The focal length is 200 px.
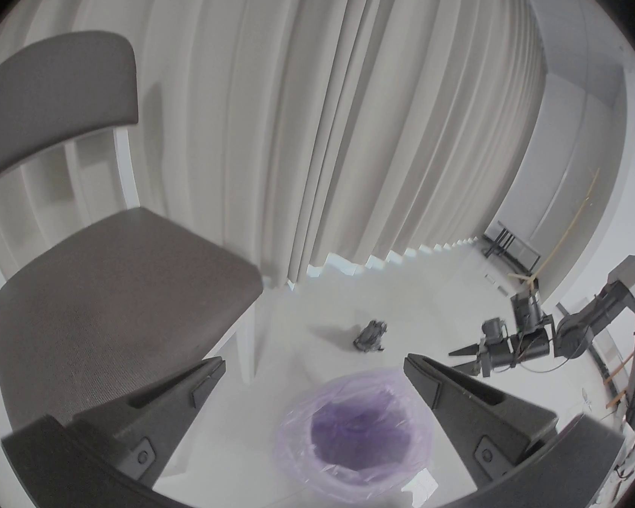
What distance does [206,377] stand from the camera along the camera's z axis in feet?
0.236

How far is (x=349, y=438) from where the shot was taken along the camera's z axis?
349 mm

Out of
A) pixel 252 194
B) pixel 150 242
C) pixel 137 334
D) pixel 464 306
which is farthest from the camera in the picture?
pixel 464 306

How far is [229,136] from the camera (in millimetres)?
466

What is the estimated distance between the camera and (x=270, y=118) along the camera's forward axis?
0.447 m

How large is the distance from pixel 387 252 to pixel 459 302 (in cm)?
58.0

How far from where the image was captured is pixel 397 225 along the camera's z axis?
1.008m

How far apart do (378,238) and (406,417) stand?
2.861 ft

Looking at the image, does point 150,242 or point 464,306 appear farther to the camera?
point 464,306

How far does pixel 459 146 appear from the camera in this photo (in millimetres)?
905

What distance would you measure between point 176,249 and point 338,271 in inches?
33.34

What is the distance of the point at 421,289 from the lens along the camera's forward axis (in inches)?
41.85

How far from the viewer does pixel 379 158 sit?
739mm

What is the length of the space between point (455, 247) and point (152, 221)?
89.09 inches

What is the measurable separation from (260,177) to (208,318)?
1.418 ft

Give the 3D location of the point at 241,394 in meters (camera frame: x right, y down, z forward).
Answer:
(-0.217, 0.406, 0.457)

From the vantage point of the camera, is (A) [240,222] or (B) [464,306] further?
(B) [464,306]

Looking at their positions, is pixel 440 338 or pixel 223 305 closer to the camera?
pixel 223 305

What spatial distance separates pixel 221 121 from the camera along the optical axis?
42.7 cm

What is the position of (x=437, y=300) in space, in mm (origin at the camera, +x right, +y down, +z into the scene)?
(708, 263, 1025)

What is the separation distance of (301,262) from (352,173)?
391mm

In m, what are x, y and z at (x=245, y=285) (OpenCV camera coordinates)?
(-0.090, 0.039, 0.234)

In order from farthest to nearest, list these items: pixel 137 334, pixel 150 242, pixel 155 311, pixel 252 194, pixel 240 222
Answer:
pixel 240 222
pixel 252 194
pixel 150 242
pixel 155 311
pixel 137 334
